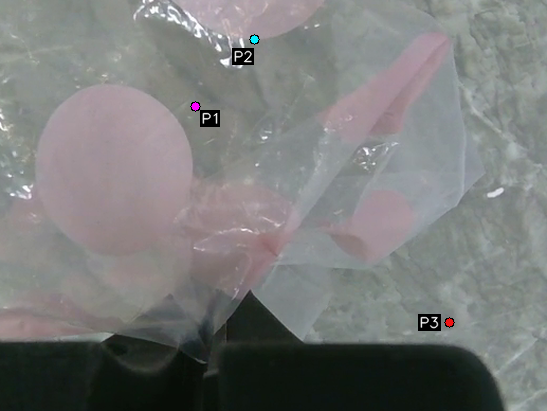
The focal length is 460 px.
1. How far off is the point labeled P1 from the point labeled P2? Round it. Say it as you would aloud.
Three centimetres
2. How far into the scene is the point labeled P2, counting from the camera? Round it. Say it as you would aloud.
Seventeen centimetres
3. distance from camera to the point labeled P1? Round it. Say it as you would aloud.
Seventeen centimetres
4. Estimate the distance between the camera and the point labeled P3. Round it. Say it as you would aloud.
Twenty-four centimetres
